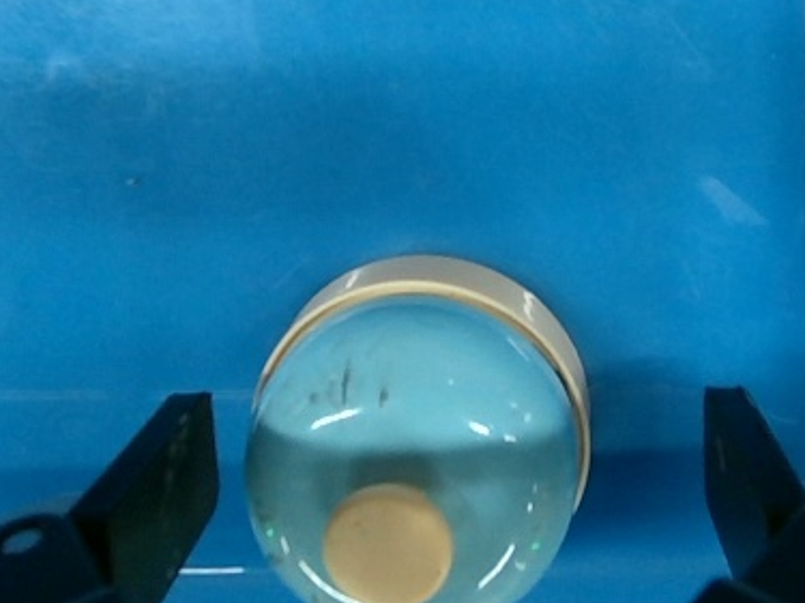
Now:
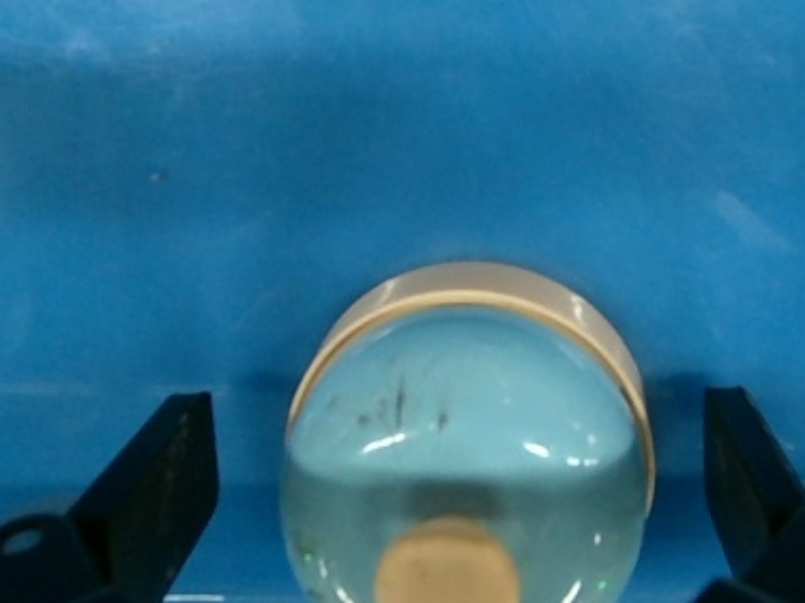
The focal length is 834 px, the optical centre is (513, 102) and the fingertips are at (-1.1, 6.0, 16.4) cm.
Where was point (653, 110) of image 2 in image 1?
[587, 114]
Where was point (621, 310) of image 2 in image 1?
[563, 299]
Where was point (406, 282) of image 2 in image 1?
[362, 274]
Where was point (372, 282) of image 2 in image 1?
[333, 275]
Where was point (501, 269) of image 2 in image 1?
[449, 262]
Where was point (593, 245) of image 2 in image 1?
[536, 240]
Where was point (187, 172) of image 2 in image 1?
[160, 177]
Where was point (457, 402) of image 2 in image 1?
[397, 381]
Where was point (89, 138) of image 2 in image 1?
[69, 147]
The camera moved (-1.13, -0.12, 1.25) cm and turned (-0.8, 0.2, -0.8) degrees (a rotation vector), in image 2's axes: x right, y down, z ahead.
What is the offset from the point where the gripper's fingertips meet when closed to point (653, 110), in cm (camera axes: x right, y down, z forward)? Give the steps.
In image 1: (587, 114)
Lens distortion: small
With the camera's turn undone = (587, 114) rotated by (0.8, -0.2, 0.8) degrees = (584, 103)
Shift in x = 584 - 653 = -69 px
Pixels from centre = 584 - 513 = 71 px
Depth = (focal length × move right - pixels from centre × move ahead) / shift = (834 × (-1.13) - 71 × 1.25) / (-69) = (-942.42 - 88.75) / (-69) = -1031.17 / (-69) = 14.9 cm
Right of the camera = (x - centre x) × depth / focal length = (653 - 513) × 14.9 / 834 = 2.5 cm
Down from the camera = (y - centre y) × depth / focal length = (110 - 102) × 14.9 / 834 = 0.1 cm
Offset = (right, down, depth) - fingertips = (2.5, 0.1, 14.9) - (-1.1, 6.0, 16.4) = (3.6, -5.9, -1.5) cm
Would the fingertips close on that exact spot? no
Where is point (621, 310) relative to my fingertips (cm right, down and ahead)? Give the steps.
In image 1: (563, 299)
Lens distortion: small
With the camera's turn undone = (563, 299) rotated by (0.8, -0.2, 0.8) degrees = (557, 287)
Shift in x = 557 - 621 = -64 px
Pixels from centre = 557 - 513 = 44 px
Depth = (focal length × move right - pixels from centre × move ahead) / shift = (834 × (-1.13) - 44 × 1.25) / (-64) = (-942.42 - 55) / (-64) = -997.42 / (-64) = 15.6 cm
Right of the camera = (x - centre x) × depth / focal length = (621 - 513) × 15.6 / 834 = 2.0 cm
Down from the camera = (y - centre y) × depth / focal length = (310 - 102) × 15.6 / 834 = 3.9 cm
Offset = (right, down, depth) - fingertips = (2.0, 3.9, 15.6) - (-1.1, 6.0, 16.4) = (3.1, -2.1, -0.8) cm
Would the fingertips close on that exact spot? no
